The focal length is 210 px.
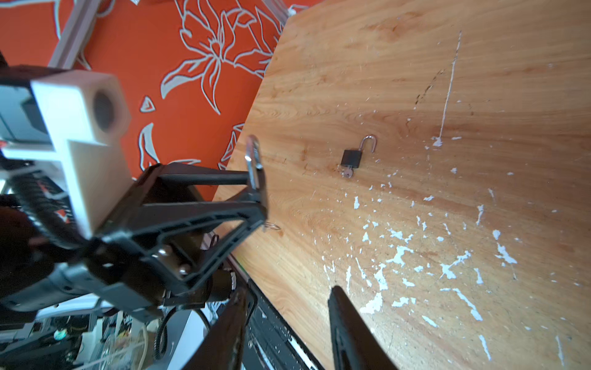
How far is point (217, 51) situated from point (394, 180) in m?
0.63

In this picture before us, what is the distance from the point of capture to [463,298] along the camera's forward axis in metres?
0.23

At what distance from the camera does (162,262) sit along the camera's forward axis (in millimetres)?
133

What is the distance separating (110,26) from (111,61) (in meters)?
0.07

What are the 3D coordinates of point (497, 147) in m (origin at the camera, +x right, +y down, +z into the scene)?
(0.249, -0.035, 0.247)

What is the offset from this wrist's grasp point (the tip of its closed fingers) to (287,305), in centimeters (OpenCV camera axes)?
(-0.1, 16.4, 28.3)

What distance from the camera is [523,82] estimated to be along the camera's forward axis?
0.25 meters

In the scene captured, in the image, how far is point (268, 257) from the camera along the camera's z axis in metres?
0.45

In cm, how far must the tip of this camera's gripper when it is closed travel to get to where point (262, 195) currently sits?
6.3

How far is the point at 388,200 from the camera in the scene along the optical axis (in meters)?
0.31

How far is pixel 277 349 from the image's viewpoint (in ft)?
1.20

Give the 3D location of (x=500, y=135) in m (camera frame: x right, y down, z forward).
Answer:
(0.254, -0.048, 0.249)

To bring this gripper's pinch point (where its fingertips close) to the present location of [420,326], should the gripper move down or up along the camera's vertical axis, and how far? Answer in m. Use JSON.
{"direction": "down", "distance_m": 0.114}

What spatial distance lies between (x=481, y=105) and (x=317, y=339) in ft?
1.27

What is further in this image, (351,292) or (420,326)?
(351,292)

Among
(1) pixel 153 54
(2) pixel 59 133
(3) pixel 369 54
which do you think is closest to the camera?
(2) pixel 59 133

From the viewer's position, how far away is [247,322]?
422 mm

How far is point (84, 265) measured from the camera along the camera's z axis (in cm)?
11.0

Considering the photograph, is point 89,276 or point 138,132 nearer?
point 89,276

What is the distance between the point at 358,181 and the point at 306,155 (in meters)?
0.14

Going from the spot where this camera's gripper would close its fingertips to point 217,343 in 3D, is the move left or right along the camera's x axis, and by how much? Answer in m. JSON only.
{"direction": "left", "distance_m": 0.021}

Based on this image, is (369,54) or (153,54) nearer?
(369,54)

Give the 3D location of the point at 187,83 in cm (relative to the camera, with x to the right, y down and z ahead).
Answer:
(-30.3, -26.6, 61.7)

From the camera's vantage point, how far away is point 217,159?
2.404 feet

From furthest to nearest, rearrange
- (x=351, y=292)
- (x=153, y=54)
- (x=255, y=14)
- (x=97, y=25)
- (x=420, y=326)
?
1. (x=255, y=14)
2. (x=153, y=54)
3. (x=97, y=25)
4. (x=351, y=292)
5. (x=420, y=326)

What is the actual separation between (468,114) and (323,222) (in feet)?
0.84

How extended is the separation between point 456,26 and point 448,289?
35.9 cm
